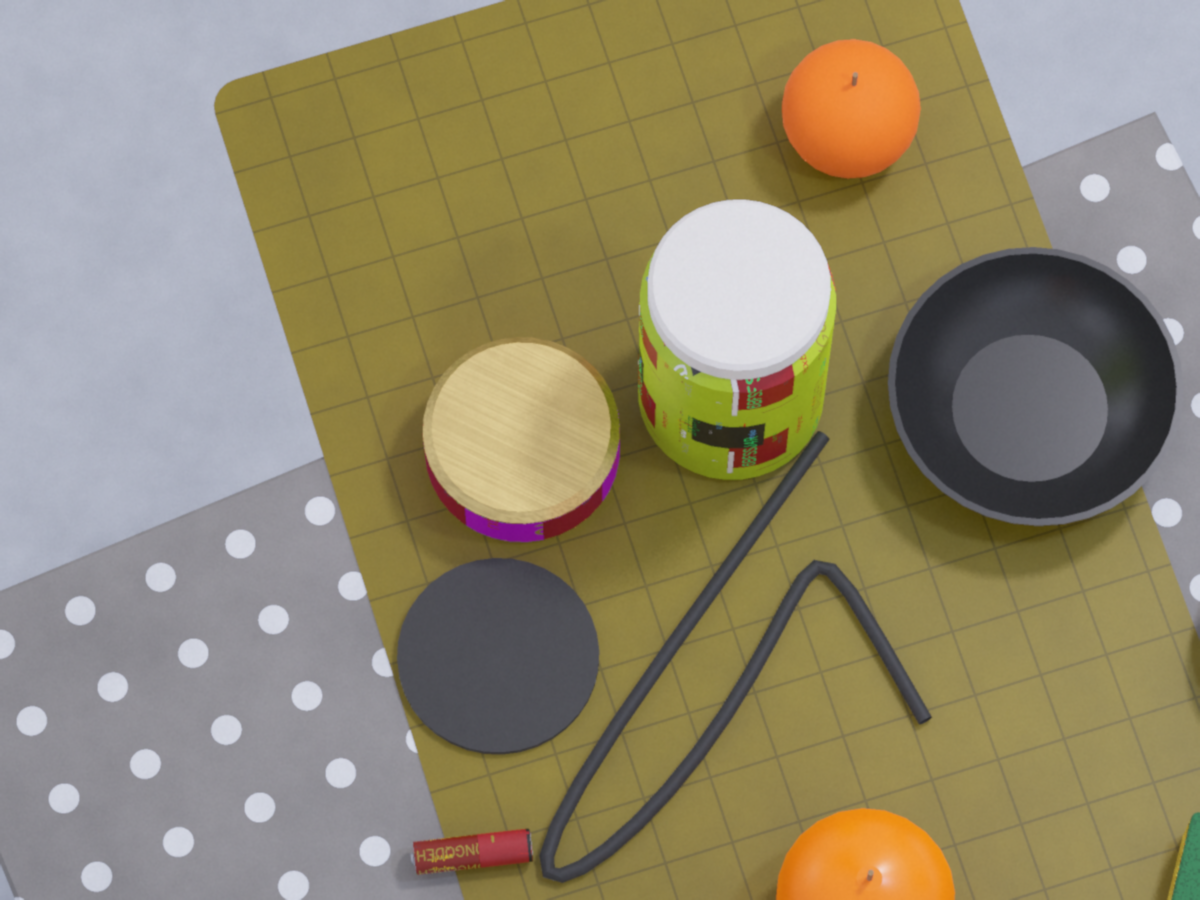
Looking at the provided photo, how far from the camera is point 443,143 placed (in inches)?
83.67

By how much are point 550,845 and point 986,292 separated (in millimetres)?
311

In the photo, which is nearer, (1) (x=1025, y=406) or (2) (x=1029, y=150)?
(1) (x=1025, y=406)

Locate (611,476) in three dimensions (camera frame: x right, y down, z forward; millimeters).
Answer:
(5, 11, 2055)

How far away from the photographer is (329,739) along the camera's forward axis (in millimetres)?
2037

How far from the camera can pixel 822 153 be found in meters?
2.08

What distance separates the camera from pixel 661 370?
1980 millimetres

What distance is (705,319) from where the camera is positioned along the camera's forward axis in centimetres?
194.9

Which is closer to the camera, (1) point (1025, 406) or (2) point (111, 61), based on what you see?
(1) point (1025, 406)

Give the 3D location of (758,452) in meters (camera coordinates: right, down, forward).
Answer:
(0.068, 0.001, 2.037)

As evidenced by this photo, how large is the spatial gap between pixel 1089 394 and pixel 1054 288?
49mm

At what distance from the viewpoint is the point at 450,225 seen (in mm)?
2113

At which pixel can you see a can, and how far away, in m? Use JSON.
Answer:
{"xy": [521, 439], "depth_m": 2.043}

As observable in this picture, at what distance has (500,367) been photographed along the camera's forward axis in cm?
205.4

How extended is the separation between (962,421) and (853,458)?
50mm

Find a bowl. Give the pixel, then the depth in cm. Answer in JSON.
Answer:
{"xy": [1035, 386], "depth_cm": 208.4}

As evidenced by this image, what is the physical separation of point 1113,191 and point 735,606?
0.845 feet

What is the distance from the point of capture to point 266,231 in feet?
6.93
